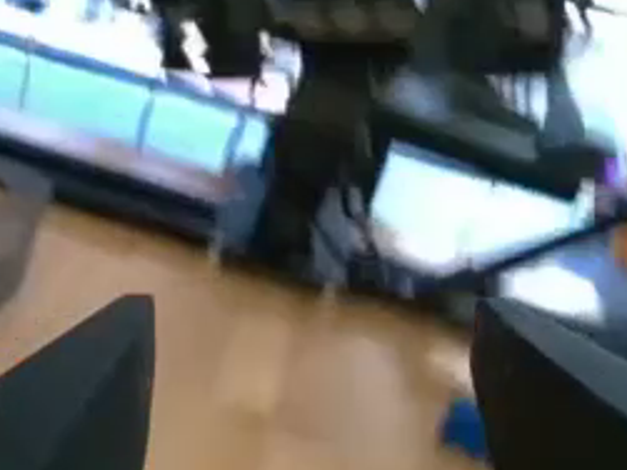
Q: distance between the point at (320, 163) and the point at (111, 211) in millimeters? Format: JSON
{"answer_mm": 196}
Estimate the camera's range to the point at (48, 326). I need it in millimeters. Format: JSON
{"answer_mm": 569}
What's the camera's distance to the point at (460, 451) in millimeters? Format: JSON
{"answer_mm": 598}
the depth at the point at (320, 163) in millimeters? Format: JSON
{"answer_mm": 688}
